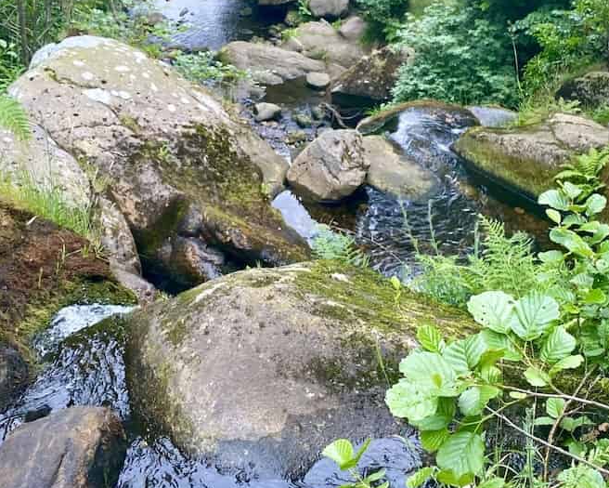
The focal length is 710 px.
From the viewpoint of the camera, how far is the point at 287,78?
11.8m

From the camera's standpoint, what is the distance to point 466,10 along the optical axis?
9895mm

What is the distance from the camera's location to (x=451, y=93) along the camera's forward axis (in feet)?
32.2

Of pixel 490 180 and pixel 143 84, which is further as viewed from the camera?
pixel 490 180

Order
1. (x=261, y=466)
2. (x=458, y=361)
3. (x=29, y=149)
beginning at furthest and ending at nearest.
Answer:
(x=29, y=149) → (x=261, y=466) → (x=458, y=361)

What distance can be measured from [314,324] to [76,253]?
66.3 inches

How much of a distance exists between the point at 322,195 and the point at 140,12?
6.69 metres

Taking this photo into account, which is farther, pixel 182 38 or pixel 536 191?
pixel 182 38

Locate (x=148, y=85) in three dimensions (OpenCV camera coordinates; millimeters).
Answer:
(-1315, -1341, 5929)

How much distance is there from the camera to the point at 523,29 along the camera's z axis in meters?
9.33

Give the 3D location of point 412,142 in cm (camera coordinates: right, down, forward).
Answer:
(125, -117, 808)

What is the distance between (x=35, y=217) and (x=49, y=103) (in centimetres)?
156

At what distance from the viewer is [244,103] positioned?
10438mm

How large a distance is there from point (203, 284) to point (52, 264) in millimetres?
973

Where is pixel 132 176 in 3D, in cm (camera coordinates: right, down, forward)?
(-128, -51, 527)

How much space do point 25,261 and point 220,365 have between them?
145 cm

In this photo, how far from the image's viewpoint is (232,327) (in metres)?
3.19

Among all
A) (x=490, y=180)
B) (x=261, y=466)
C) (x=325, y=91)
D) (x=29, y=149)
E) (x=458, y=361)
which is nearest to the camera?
(x=458, y=361)

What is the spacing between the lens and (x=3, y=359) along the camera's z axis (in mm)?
3205

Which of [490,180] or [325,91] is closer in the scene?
[490,180]

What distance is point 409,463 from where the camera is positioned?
2878 millimetres

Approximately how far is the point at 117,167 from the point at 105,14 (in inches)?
198

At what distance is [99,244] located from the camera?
4.44 metres
